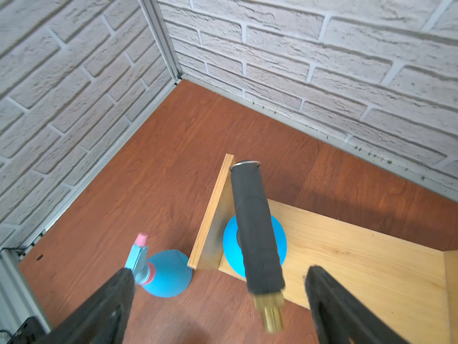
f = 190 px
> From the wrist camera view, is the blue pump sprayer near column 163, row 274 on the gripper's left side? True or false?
true
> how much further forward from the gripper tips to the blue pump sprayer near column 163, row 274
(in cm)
16.5 cm
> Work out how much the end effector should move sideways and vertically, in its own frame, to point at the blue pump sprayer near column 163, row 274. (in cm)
left: 10.5 cm, down: 22.0 cm
